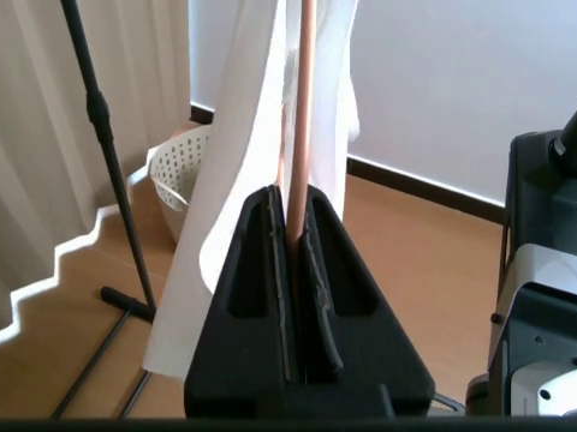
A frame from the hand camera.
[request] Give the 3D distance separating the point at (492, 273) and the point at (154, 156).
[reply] Approx. 125.3cm
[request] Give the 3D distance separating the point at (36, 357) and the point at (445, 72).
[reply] Approx. 150.2cm
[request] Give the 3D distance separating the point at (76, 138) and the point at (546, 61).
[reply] Approx. 131.9cm
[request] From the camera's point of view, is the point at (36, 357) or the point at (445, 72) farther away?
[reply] The point at (445, 72)
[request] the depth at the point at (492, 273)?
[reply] Approx. 146.7cm
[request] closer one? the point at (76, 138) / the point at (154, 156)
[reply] The point at (76, 138)
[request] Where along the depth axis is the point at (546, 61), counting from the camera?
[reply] Approx. 114.2cm
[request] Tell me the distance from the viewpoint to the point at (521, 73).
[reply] Approx. 118.6cm
